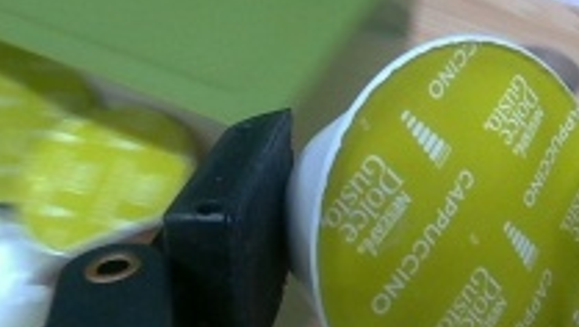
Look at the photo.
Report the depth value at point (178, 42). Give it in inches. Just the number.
6.4
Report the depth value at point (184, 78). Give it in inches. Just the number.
6.0
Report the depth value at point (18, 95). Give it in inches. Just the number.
8.1
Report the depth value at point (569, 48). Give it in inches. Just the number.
14.2
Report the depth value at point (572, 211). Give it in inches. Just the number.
3.3
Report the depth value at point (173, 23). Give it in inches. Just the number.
6.7
